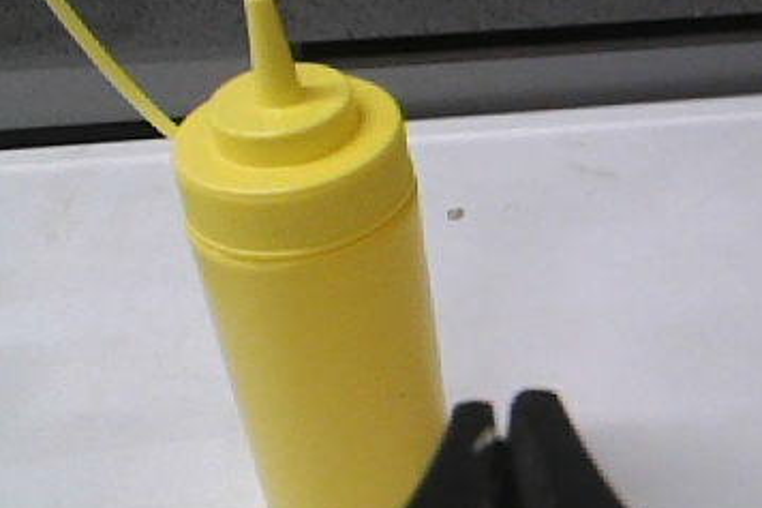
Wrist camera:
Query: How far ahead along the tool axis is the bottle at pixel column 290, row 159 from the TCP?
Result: About 150mm
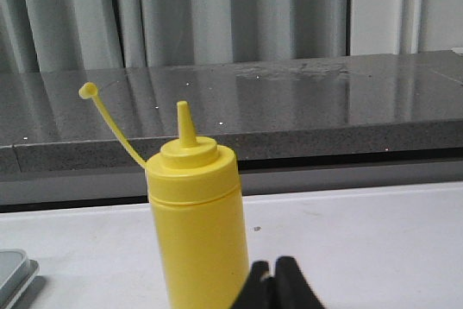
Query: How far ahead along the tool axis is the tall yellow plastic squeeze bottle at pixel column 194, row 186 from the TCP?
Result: About 149mm
